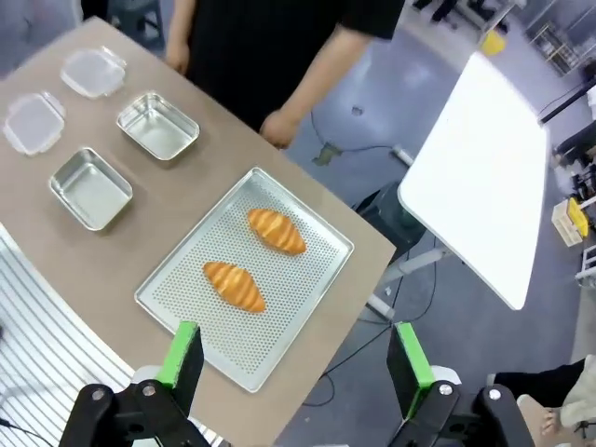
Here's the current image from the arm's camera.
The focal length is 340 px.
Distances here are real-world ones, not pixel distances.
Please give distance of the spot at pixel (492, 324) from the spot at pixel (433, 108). Roughly 1.75 meters
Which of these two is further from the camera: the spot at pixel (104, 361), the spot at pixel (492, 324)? The spot at pixel (492, 324)
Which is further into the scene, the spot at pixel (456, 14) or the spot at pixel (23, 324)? The spot at pixel (456, 14)
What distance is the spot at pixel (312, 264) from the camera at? Roughly 0.75 meters
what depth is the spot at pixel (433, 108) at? Roughly 2.54 meters
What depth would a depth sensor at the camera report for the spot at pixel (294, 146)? Roughly 1.95 meters
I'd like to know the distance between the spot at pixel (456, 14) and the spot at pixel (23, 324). Roughly 5.24 meters
